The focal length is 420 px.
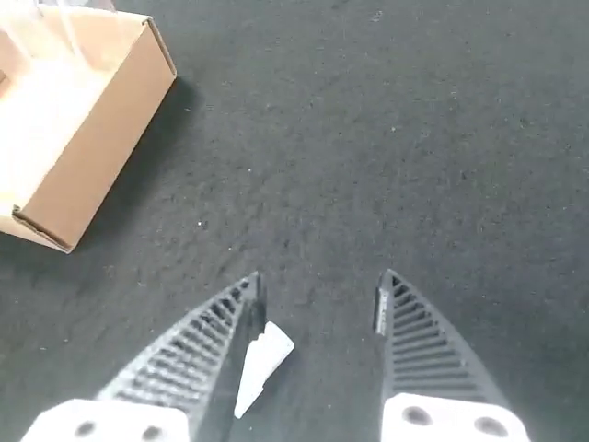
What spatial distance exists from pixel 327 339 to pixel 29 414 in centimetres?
15.5

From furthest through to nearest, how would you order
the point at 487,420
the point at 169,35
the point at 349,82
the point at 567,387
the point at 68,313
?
1. the point at 169,35
2. the point at 349,82
3. the point at 68,313
4. the point at 567,387
5. the point at 487,420

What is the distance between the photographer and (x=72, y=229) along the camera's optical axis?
0.239 meters

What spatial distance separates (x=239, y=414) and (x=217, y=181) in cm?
12.7

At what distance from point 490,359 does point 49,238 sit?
0.757 ft

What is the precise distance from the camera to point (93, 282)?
23.4 cm

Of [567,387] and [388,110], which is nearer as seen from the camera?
[567,387]

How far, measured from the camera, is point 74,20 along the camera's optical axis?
0.271 meters

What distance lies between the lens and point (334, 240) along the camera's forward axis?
0.224 metres

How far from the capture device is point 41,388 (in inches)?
8.44

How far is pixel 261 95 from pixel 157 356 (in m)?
0.213

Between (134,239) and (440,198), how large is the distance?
0.567 feet

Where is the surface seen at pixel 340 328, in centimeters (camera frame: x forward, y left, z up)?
(20.5, -2.6, -5.5)

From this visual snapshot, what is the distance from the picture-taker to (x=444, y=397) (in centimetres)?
8.2

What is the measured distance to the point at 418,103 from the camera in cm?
25.4

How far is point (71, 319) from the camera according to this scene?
22.7cm

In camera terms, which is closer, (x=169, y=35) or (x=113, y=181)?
(x=113, y=181)

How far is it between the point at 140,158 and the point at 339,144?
12.6cm

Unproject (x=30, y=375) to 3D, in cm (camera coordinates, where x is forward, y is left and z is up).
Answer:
(21.8, 13.5, -8.3)

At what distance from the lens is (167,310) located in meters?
0.220

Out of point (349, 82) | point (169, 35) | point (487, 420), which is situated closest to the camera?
point (487, 420)

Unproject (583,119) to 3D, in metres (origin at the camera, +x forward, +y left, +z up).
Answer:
(0.234, -0.166, 0.055)

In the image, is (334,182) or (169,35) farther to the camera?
(169,35)
